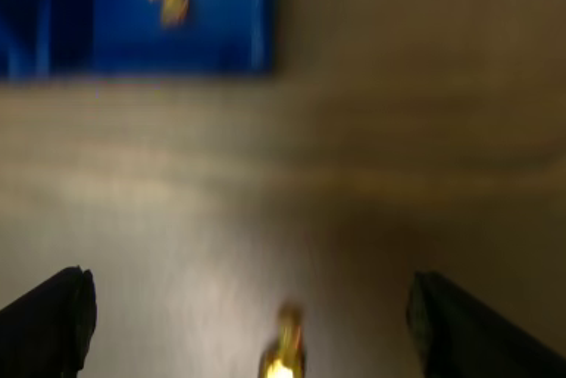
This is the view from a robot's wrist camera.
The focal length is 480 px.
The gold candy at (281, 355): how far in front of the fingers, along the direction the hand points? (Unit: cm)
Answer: 6.9 cm
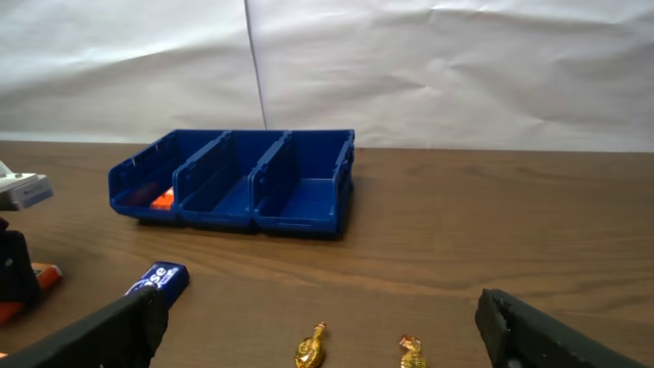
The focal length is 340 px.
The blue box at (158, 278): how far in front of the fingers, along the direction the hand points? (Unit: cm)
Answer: 16.5 cm
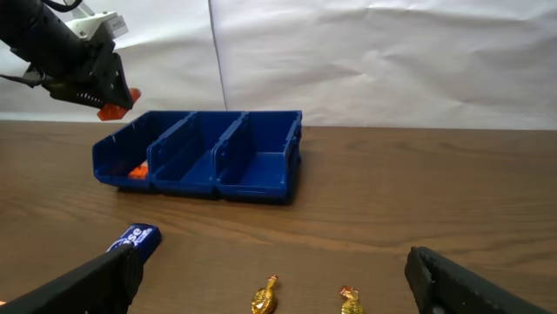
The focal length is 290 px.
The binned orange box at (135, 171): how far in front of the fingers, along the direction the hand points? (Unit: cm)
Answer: 30.6 cm
